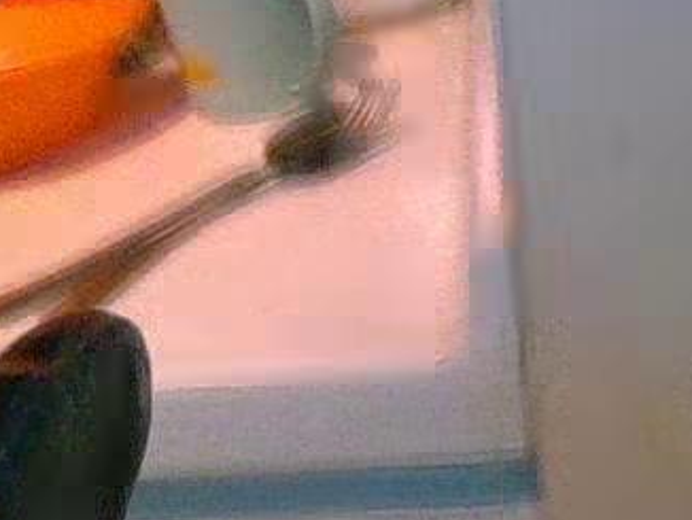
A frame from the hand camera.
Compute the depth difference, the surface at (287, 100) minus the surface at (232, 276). About 0.133 metres.
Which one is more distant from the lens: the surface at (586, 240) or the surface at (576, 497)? The surface at (576, 497).
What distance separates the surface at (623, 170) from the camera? About 0.197 metres.
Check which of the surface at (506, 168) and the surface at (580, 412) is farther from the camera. The surface at (580, 412).
